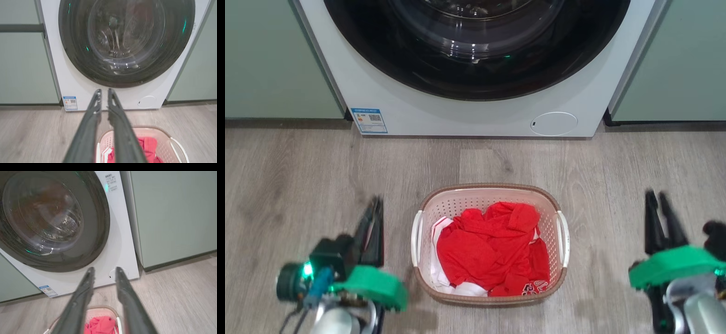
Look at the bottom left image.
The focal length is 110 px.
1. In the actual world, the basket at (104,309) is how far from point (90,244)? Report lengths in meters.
~0.268 meters
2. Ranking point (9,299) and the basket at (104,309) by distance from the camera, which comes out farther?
point (9,299)
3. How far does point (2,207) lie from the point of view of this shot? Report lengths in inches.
~14.8 inches
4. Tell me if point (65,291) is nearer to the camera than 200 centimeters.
yes
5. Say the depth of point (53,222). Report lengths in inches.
~18.0 inches
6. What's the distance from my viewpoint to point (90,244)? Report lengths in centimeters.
~46.9 centimeters
